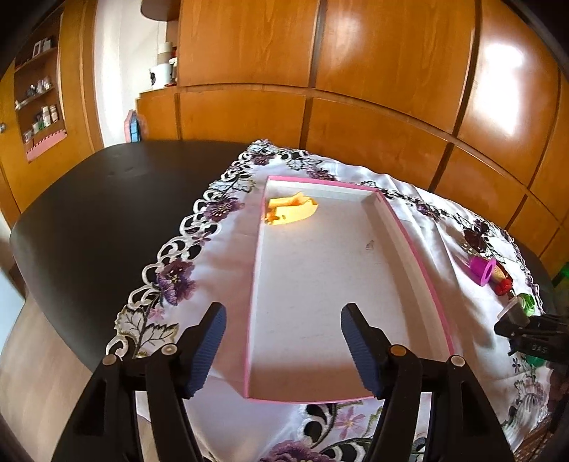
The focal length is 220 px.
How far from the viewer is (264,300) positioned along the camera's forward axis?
8.18 inches

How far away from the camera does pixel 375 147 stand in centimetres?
47.5

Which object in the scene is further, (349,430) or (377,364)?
(349,430)

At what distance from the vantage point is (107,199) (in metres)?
0.318

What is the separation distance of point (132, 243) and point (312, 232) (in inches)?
9.70

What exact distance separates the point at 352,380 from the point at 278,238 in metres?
0.180

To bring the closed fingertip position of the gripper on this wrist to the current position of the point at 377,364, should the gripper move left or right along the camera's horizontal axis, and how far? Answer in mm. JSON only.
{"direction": "right", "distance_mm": 35}

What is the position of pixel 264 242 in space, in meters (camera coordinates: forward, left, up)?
(0.262, 0.022, 0.007)

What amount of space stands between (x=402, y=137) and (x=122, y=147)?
0.858 m

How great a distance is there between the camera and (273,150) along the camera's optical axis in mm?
476

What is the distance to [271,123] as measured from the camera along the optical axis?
1.628ft

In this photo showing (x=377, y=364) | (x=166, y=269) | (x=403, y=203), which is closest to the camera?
(x=377, y=364)

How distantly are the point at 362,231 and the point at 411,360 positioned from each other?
24.8 cm

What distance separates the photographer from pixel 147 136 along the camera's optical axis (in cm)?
60.9

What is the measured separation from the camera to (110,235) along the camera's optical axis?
252 mm

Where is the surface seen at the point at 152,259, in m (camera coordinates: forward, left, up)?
(0.231, 0.159, -0.014)

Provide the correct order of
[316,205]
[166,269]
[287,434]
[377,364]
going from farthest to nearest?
[316,205], [166,269], [287,434], [377,364]

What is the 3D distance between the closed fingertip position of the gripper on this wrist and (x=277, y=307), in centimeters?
7.6

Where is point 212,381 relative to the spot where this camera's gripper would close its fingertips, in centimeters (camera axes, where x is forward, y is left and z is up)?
(1.7, 5.7, -7.4)

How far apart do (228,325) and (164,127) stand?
0.683 meters

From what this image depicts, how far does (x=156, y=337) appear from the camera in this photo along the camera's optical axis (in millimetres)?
166

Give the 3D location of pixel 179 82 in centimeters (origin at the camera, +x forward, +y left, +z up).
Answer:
(44.0, 29.8, 47.5)

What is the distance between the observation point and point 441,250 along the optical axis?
29.7 centimetres

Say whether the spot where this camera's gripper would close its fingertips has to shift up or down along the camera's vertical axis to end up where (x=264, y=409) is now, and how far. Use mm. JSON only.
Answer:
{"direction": "down", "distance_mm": 92}

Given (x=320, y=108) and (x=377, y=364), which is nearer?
(x=377, y=364)

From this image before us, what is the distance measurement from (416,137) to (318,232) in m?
0.408

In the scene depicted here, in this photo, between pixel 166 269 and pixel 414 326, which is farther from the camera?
pixel 166 269
